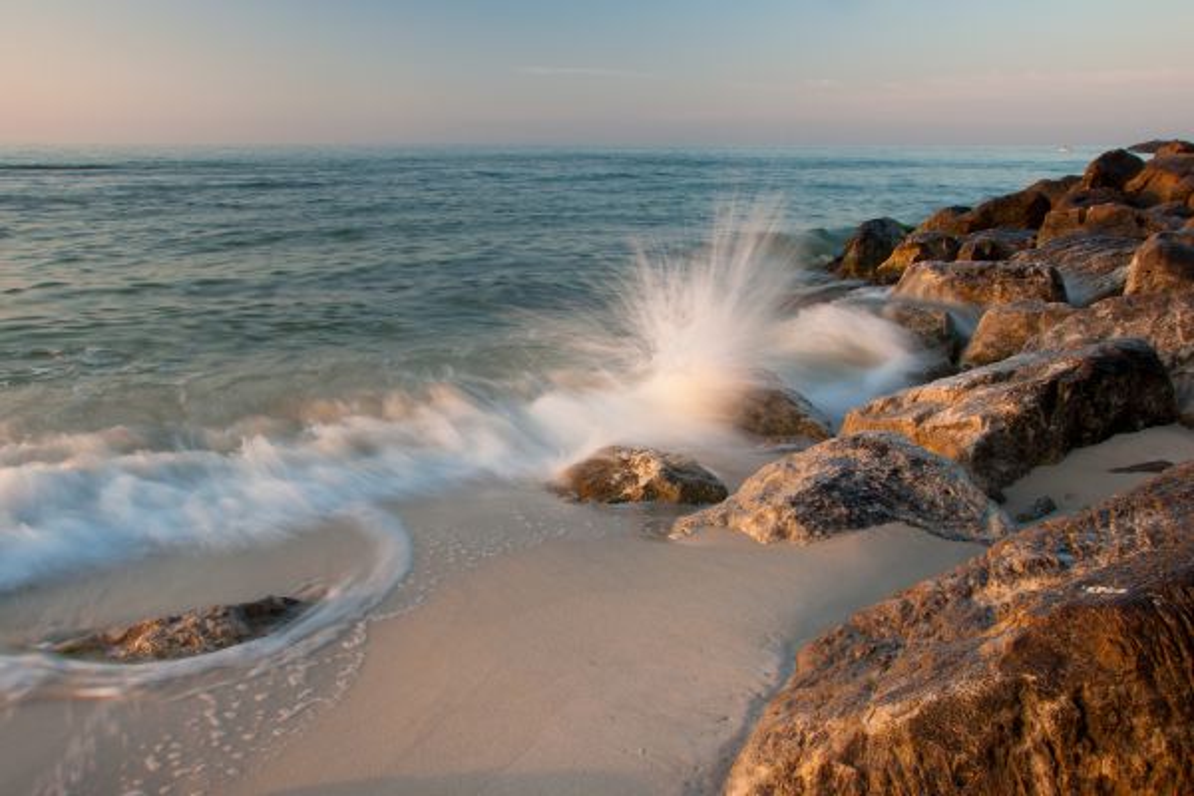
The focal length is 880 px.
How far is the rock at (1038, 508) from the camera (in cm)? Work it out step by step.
Edge pixels: (1014, 520), (1055, 502)
Real size ~ 23.0 cm
Size in the image = sqrt((1055 - 1014)**2 + (520 - 502)**2) = 45 px
Distance from the camera = focal length * real size / size in the image = 880 * 23.0 / 45 = 449.8 cm
